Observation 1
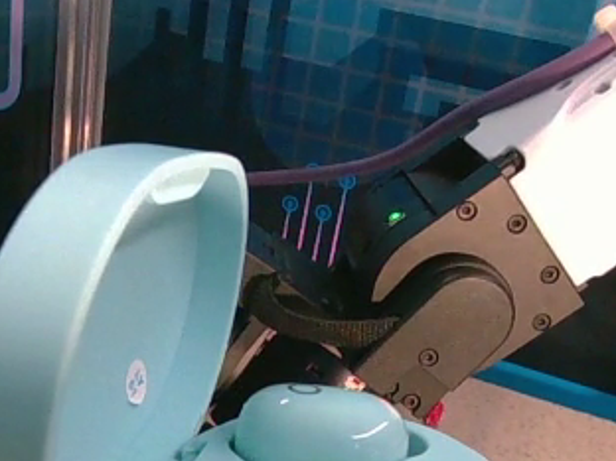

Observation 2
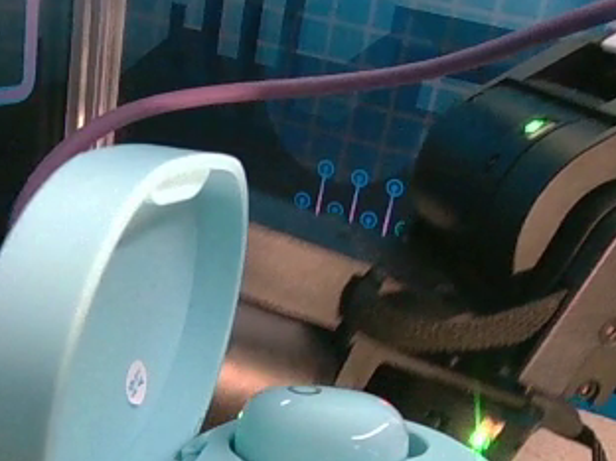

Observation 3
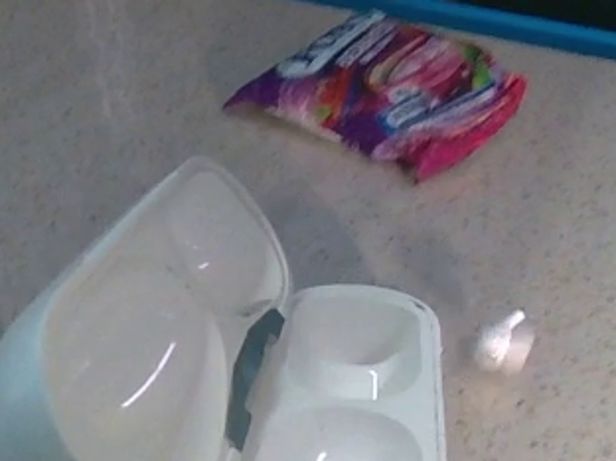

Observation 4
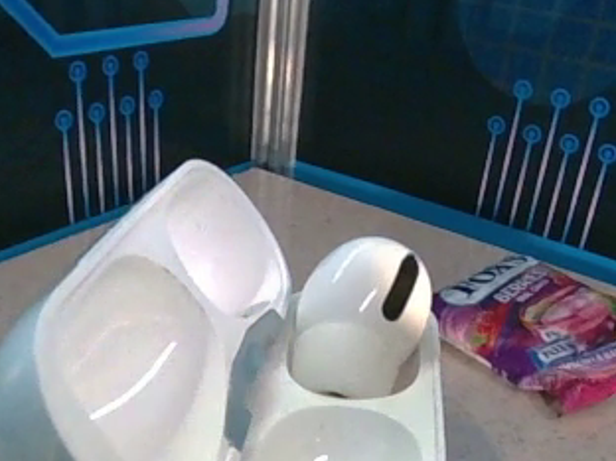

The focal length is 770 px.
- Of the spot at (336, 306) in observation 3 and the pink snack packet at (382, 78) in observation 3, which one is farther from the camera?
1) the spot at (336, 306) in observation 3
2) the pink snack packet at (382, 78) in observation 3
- 2
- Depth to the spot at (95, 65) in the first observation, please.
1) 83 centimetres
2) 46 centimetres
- 1
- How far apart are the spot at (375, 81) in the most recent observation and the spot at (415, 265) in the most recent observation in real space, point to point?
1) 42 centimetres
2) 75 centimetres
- 2
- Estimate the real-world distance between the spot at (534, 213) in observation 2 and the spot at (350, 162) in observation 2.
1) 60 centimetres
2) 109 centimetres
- 1
